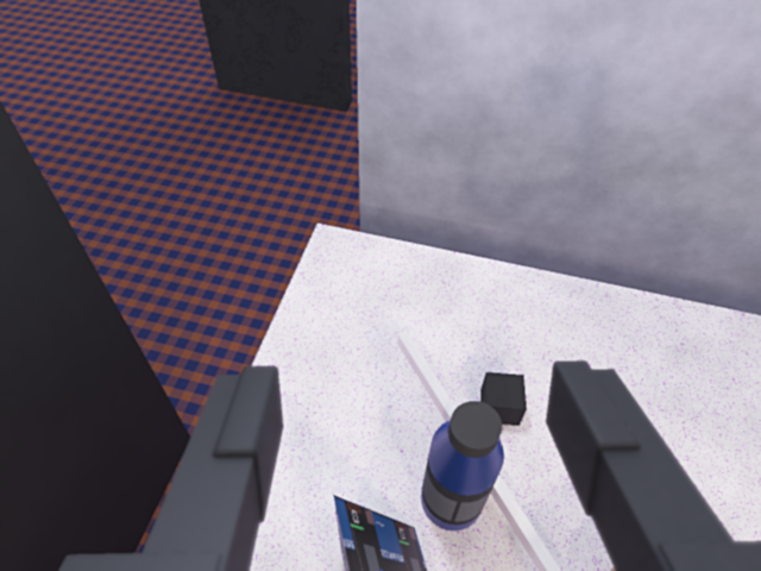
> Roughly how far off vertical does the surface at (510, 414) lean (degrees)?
0°.
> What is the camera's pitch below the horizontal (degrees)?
52°.
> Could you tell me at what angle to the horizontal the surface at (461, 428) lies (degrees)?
0°.
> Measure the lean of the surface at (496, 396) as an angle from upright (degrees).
90°.
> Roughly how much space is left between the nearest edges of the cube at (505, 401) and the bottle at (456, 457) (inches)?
1.7 in.
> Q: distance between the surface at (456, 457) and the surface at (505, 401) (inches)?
4.8 in.
